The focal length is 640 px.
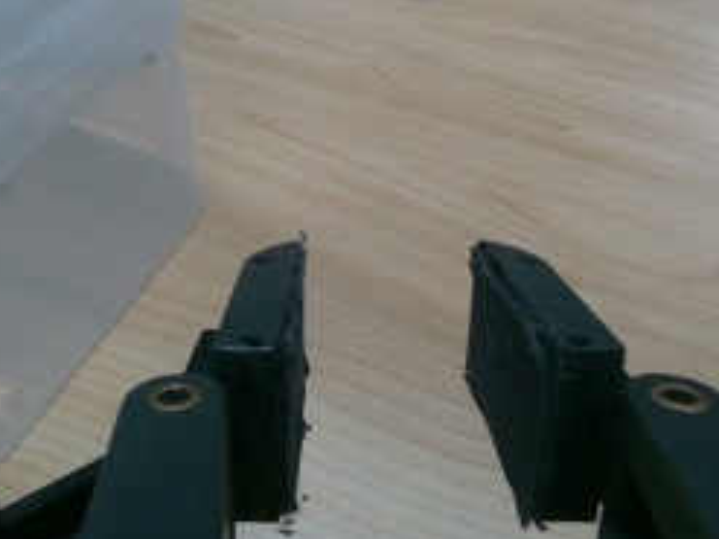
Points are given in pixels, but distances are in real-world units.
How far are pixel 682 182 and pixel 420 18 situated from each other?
16.3cm

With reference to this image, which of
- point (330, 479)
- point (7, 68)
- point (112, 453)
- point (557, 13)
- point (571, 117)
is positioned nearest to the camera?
point (112, 453)

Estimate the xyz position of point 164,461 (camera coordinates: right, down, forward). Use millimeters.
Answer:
(-19, 19, 61)

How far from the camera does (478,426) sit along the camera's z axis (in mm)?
209

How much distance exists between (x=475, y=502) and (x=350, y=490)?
3.8 cm

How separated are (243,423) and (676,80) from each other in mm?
328

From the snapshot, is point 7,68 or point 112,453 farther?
point 7,68

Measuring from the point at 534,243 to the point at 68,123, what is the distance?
0.580 feet

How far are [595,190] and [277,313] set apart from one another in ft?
0.74

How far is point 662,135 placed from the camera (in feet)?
0.99

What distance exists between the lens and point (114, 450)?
0.06 meters

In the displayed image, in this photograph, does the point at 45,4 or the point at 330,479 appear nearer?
the point at 45,4

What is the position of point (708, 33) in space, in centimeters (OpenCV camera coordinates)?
(19.4, -13.2, 35.4)

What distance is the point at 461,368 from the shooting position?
0.727ft

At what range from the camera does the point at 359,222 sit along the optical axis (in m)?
0.26

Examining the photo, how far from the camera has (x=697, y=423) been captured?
67mm

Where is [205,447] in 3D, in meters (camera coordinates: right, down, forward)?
(-0.015, 0.018, 0.063)

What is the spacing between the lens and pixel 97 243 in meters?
0.20

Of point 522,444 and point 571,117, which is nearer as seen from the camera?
point 522,444

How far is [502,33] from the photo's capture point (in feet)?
1.13

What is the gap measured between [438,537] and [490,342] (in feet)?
0.38

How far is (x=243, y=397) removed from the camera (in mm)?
76

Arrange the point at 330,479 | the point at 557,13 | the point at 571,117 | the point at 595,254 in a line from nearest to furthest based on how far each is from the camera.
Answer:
1. the point at 330,479
2. the point at 595,254
3. the point at 571,117
4. the point at 557,13
